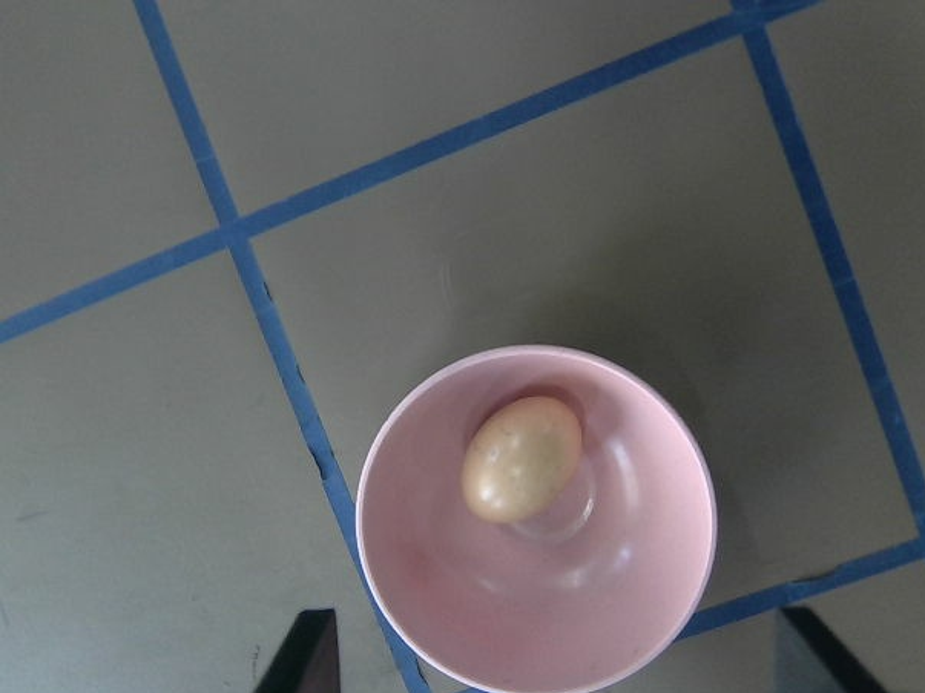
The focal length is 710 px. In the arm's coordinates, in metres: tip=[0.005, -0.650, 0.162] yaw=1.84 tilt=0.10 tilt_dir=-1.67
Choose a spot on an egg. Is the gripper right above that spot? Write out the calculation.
Egg: at (522, 457)
Spot straight below the gripper: (554, 489)
Offset right in the image ≈ -0.013 m
Offset up in the image ≈ 0.014 m
Image right, in the arm's axes = (cos(yaw), sin(yaw)) = (cos(1.84), sin(1.84)) = (-0.266, 0.964)
Image up, in the arm's axes = (-sin(yaw), cos(yaw)) = (-0.964, -0.266)
Move = offset right · image right + offset up · image up = -0.013 · (-0.266, 0.964) + 0.014 · (-0.964, -0.266) = (-0.010, -0.016) m
New position = tip + move = (0.005, -0.650) + (-0.010, -0.016) = (-0.005, -0.666) m
Distance to move = √((-0.010)² + (-0.016)²) = 0.019 m
Lined up (within 0.02 m)? 0.019 < 0.02, so yes
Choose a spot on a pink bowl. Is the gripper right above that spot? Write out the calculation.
Pink bowl: at (599, 629)
Spot straight below the gripper: (554, 489)
Offset right in the image ≈ 0.018 m
Offset up in the image ≈ -0.056 m
Image right, in the arm's axes = (cos(yaw), sin(yaw)) = (cos(1.84), sin(1.84)) = (-0.266, 0.964)
Image up, in the arm's axes = (-sin(yaw), cos(yaw)) = (-0.964, -0.266)
Move = offset right · image right + offset up · image up = 0.018 · (-0.266, 0.964) + (-0.056) · (-0.964, -0.266) = (0.049, 0.032) m
New position = tip + move = (0.005, -0.650) + (0.049, 0.032) = (0.054, -0.618) m
Distance to move = √(0.049² + 0.032²) = 0.059 m
Lined up (within 0.02 m)? 0.059 ≥ 0.02, so no
